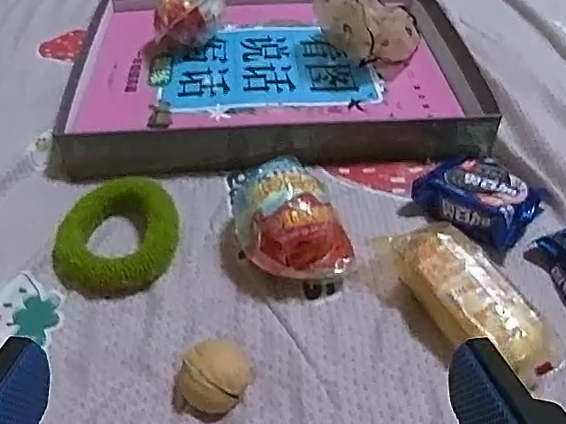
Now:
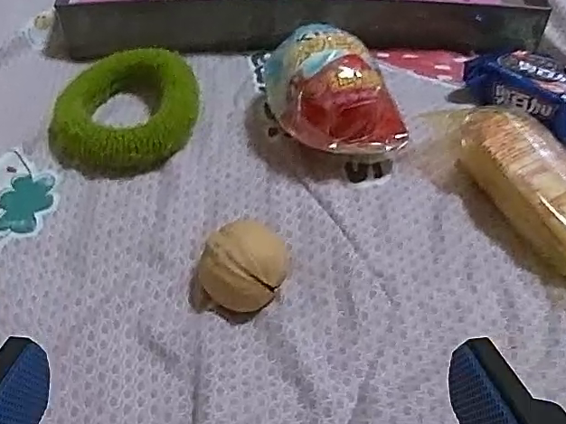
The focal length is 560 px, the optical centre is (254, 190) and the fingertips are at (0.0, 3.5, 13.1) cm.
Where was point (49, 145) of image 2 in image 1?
[53, 268]
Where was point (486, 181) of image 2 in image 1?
[422, 296]
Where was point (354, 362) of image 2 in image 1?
out of view
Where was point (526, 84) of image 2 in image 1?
[468, 199]
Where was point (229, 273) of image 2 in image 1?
[200, 386]
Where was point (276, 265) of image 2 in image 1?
[238, 379]
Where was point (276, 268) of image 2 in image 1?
[238, 380]
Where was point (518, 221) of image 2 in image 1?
[448, 331]
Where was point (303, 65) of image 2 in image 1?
[262, 204]
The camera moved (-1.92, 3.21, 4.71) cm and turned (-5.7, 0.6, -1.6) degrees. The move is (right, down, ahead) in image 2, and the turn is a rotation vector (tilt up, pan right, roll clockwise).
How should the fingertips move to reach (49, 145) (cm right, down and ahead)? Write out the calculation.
Same point in image 1: (53, 268)
Lens distortion: too large to triangulate
Estimated depth ≈ 25.5 cm
Right of the camera ≈ -9.8 cm
Down from the camera ≈ -2.2 cm
Offset = (right, down, depth) - fingertips = (-9.8, -2.2, 25.5) - (0.0, 3.5, 13.1) = (-9.8, -5.7, 12.4) cm
Between the fingers? no
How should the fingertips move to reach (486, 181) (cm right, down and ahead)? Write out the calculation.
Same point in image 1: (422, 296)
Lens distortion: too large to triangulate
Estimated depth ≈ 22.1 cm
Right of the camera ≈ 9.8 cm
Down from the camera ≈ -0.4 cm
Offset = (right, down, depth) - fingertips = (9.8, -0.4, 22.1) - (0.0, 3.5, 13.1) = (9.8, -3.9, 9.0) cm
Between the fingers? no
